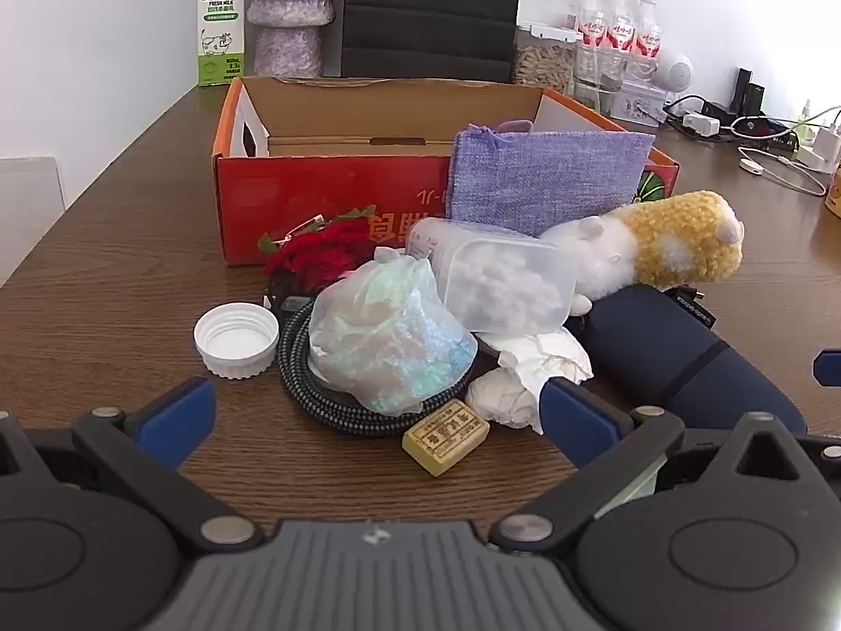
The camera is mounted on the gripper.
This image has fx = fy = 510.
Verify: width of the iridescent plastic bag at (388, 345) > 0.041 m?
yes

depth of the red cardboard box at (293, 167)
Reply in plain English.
The photo places the red cardboard box at (293, 167) at a depth of 0.278 m.

